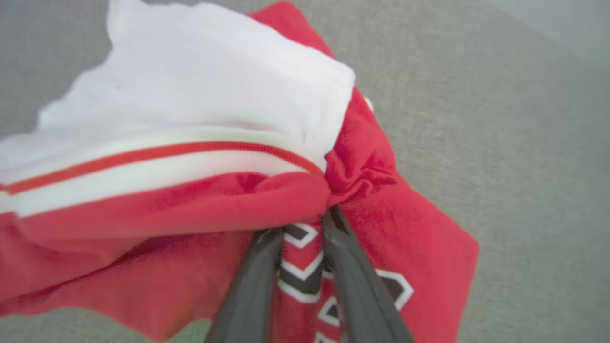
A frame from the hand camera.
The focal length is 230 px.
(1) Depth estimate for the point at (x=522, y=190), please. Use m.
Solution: 0.174 m.
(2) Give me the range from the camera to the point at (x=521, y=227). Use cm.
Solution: It's roughly 16.7 cm from the lens.
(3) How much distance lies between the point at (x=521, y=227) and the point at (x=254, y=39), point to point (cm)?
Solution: Somewhere around 22.2 cm.
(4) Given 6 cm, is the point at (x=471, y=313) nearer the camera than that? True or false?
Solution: False.
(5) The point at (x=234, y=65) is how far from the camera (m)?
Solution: Its depth is about 0.121 m.
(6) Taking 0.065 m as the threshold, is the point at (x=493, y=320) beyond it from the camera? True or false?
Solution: True.
